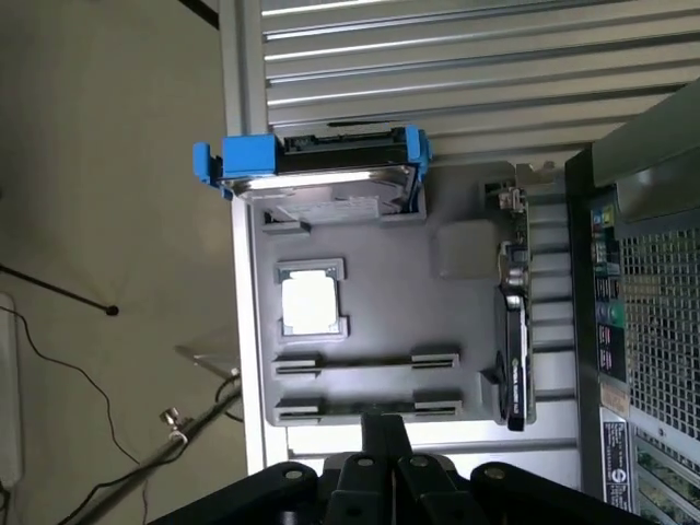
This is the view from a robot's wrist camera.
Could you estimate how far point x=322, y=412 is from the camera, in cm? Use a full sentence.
The depth of point x=322, y=412 is 34.6cm.
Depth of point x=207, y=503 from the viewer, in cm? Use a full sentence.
Measured from the camera, point x=207, y=503 is 8.7cm away.
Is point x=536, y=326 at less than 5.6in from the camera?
nope
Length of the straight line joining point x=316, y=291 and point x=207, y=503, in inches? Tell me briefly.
Straight-line distance, point x=316, y=291 to point x=207, y=503: 10.1in.
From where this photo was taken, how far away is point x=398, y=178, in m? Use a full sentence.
The depth of point x=398, y=178 is 0.218m.
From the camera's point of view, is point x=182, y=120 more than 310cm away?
nope
